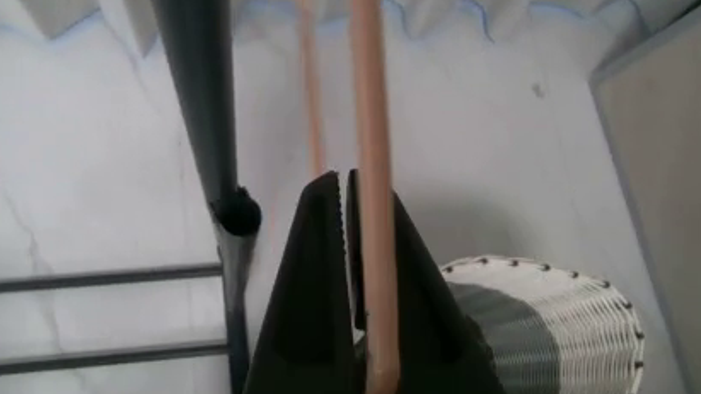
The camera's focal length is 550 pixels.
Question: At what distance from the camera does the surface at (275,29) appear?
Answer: 117.8 cm.

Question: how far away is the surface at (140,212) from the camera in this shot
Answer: 102.4 cm.

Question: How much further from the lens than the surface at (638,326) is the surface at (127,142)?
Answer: 36.8 cm.

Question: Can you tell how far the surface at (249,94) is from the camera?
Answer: 113.1 cm.

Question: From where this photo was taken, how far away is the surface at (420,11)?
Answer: 116.4 cm.

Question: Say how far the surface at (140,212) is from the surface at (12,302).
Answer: 27.9 cm.

